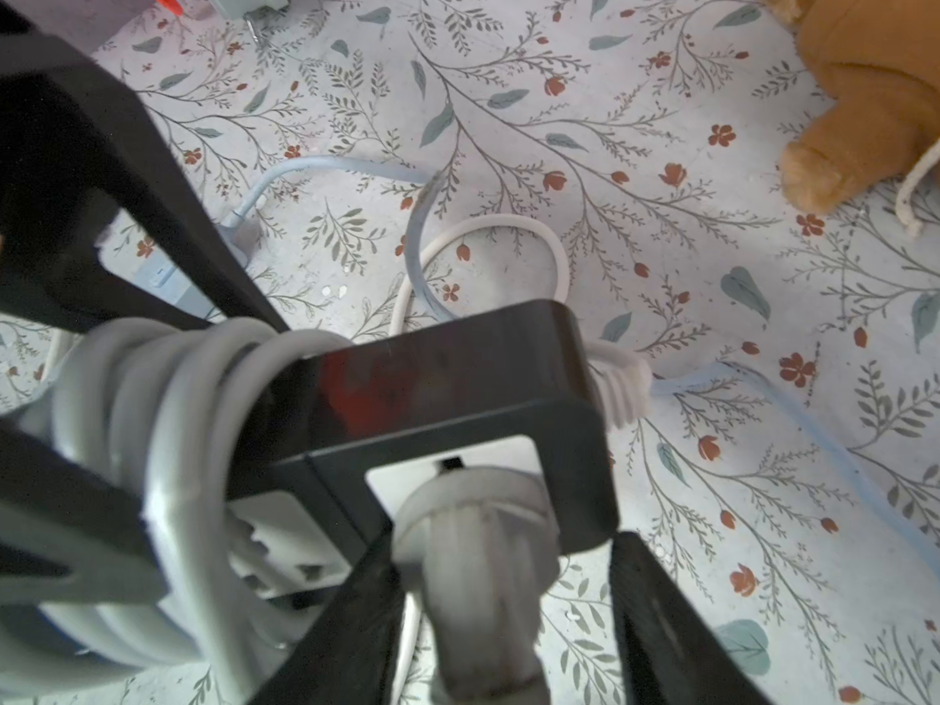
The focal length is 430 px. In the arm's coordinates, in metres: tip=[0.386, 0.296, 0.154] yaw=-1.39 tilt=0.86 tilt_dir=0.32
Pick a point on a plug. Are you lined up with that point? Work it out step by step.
Plug: pixel (470, 523)
Going straight down, the gripper lands at: (510, 558)
Gap right in the image ≈ -0.003 m
Gap up in the image ≈ 0.008 m
Image right, in the arm's axes = (cos(yaw), sin(yaw)) = (cos(-1.39), sin(-1.39)) = (0.180, -0.984)
Image up, in the arm's axes = (-sin(yaw), cos(yaw)) = (0.984, 0.180)
Move = gap right × image right + gap up × image up = -0.003 × (0.180, -0.984) + 0.008 × (0.984, 0.180) = (0.007, 0.004) m
Target = tip + move = (0.386, 0.296) + (0.007, 0.004) = (0.393, 0.300) m
Length of the move = √(0.007² + 0.004²) = 0.008 m
Lined up (within 0.02 m)? 0.008 < 0.02, so yes
